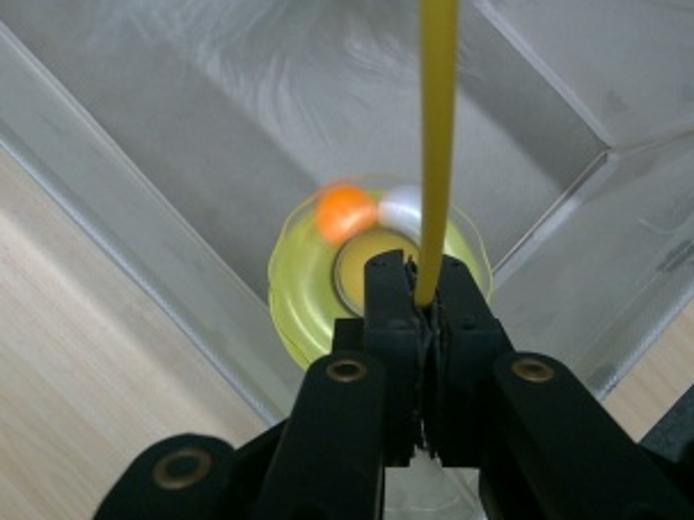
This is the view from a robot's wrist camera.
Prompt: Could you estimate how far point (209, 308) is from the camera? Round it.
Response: around 22 cm

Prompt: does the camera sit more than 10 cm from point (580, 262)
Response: yes

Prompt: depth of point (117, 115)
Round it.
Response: around 36 cm

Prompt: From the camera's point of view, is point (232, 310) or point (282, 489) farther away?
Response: point (232, 310)

